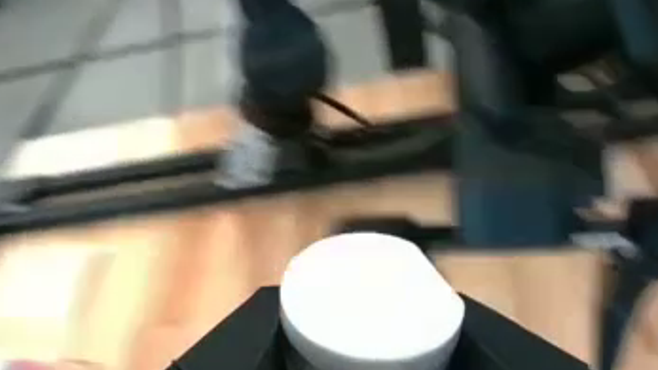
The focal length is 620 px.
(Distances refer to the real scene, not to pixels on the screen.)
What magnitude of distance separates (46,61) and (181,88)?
1.01 m

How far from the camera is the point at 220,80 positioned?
2641mm

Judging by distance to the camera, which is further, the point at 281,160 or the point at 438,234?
the point at 281,160

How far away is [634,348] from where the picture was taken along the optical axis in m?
0.42

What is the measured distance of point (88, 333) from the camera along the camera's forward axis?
0.54 m

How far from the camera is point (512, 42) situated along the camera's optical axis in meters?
0.29

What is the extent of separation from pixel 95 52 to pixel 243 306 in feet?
10.95

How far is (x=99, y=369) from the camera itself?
1.676ft

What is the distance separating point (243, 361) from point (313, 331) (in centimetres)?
1.4

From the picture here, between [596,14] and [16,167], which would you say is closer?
[596,14]

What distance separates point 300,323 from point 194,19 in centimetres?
324.9

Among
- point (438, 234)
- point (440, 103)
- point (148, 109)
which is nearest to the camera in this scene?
point (438, 234)

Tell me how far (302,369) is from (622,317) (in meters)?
0.26

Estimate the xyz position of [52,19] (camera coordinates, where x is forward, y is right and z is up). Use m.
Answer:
(3.591, -1.640, 0.974)

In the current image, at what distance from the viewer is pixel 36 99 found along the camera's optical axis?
9.473 ft

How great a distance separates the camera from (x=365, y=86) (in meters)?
0.73

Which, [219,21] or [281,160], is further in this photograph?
[219,21]

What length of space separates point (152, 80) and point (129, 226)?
89.82 inches

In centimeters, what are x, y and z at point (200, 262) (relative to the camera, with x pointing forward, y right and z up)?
(57.9, -12.3, -7.4)

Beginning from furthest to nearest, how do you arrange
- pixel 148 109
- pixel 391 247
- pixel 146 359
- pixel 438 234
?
1. pixel 148 109
2. pixel 146 359
3. pixel 438 234
4. pixel 391 247

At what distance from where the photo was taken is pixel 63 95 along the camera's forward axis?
9.389 feet

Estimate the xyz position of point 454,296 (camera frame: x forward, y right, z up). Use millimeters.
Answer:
(93, 19, -17)

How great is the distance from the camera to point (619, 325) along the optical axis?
29.7cm
